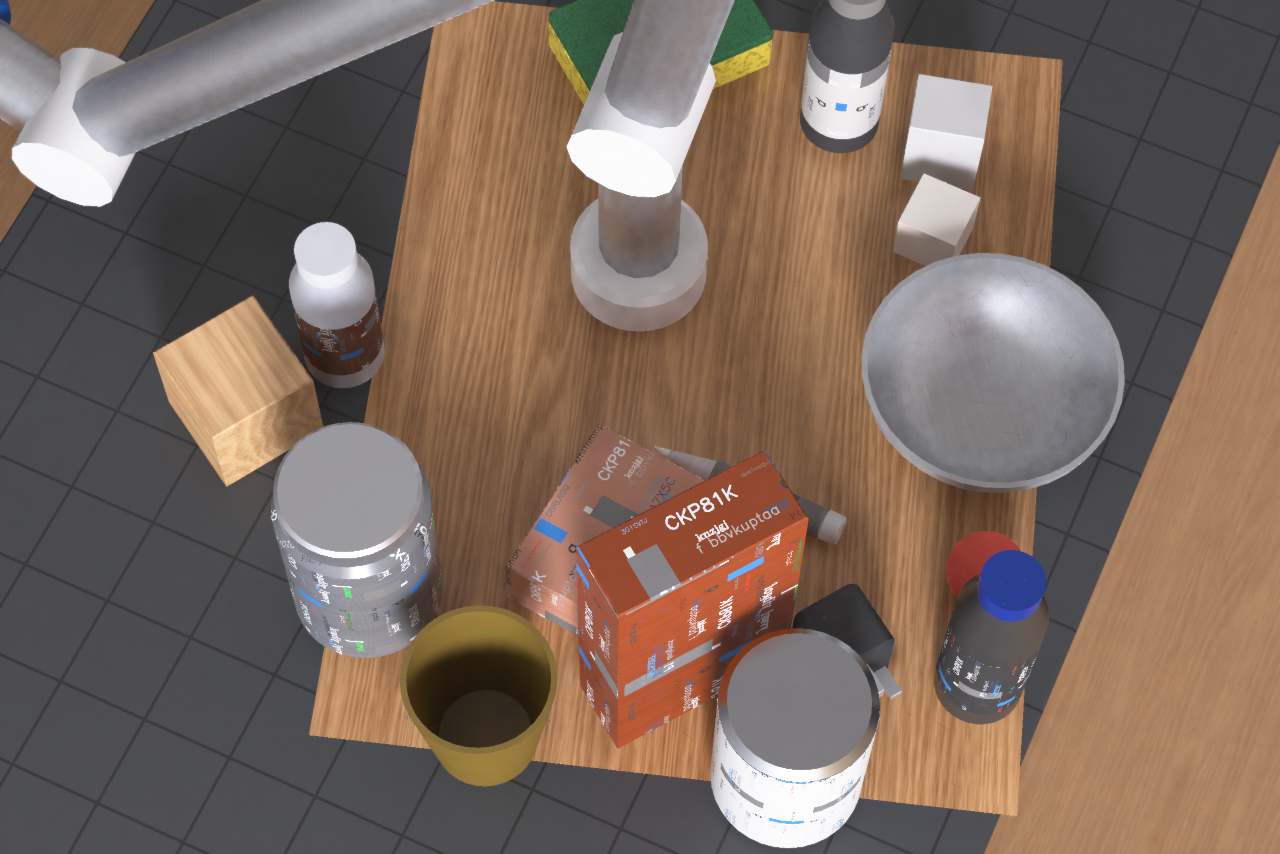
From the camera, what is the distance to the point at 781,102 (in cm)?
153.3

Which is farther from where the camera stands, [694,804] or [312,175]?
[312,175]

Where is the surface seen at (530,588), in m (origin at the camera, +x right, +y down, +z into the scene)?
(-0.054, 0.080, 1.375)

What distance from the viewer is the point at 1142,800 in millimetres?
2350

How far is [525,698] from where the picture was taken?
1.367m

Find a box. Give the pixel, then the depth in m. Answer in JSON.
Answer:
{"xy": [685, 594], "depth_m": 1.233}

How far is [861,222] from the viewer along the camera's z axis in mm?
1501

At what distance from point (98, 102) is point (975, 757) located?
539 mm

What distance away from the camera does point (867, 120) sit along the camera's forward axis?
149.6 cm

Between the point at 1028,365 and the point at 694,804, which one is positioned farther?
the point at 1028,365

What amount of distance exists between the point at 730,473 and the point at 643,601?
0.238ft

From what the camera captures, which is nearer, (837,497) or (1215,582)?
(837,497)

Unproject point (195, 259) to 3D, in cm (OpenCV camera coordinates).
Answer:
(-23.7, -8.9, 148.8)

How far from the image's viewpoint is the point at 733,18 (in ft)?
4.984

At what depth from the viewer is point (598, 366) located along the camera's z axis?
1462 millimetres

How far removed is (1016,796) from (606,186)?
1.176 feet

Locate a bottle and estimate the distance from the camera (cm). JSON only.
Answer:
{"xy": [993, 639], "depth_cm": 128.8}

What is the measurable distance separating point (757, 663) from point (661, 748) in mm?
118

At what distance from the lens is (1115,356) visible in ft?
4.658
